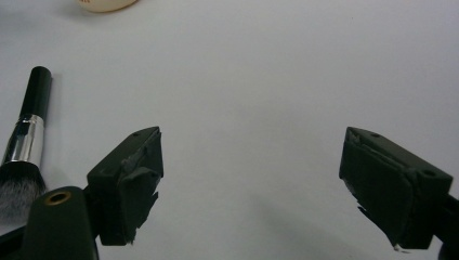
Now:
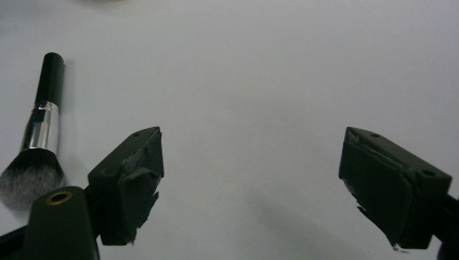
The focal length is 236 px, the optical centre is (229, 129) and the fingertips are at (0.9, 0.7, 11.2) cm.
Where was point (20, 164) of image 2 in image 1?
out of view
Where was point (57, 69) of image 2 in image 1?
[44, 83]
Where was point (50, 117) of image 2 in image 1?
[34, 130]
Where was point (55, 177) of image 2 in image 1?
[36, 189]
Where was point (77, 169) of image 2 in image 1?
[60, 181]
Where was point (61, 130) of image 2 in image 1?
[46, 143]
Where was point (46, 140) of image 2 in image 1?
[28, 153]
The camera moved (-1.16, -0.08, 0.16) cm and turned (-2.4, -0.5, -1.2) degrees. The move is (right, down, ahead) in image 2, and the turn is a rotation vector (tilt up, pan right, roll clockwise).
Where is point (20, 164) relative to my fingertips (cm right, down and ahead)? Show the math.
In image 1: out of view, so can't triangulate
Depth by eye ~ 15.1 cm
Right of the camera = (x - centre x) * depth / focal length = (20 - 229) * 15.1 / 236 = -13.4 cm
Down from the camera = (y - centre y) * depth / focal length = (164 - 129) * 15.1 / 236 = 2.2 cm
Offset = (right, down, depth) - fingertips = (-13.4, 2.2, 15.1) - (0.9, 0.7, 11.2) = (-14.3, 1.5, 3.9) cm
Between the fingers? no
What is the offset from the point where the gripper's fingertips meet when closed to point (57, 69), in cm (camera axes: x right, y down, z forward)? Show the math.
In image 1: (44, 83)
Lens distortion: small, but there's too little parallax to triangulate reliably
Depth by eye ~ 22.5 cm
Right of the camera = (x - centre x) * depth / focal length = (57 - 229) * 22.5 / 236 = -16.4 cm
Down from the camera = (y - centre y) * depth / focal length = (69 - 129) * 22.5 / 236 = -5.7 cm
Offset = (right, down, depth) - fingertips = (-16.4, -5.7, 22.5) - (0.9, 0.7, 11.2) = (-17.3, -6.4, 11.3) cm
Between the fingers? no
